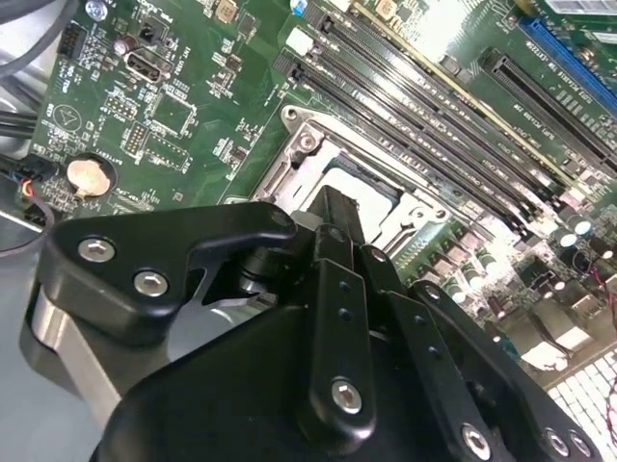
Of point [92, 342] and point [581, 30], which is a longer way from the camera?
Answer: point [581, 30]
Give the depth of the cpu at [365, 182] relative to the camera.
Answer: 187 mm
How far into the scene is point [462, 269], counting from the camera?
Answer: 225 mm
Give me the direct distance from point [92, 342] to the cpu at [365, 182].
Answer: 145 mm
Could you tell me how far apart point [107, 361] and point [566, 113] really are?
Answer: 199 mm
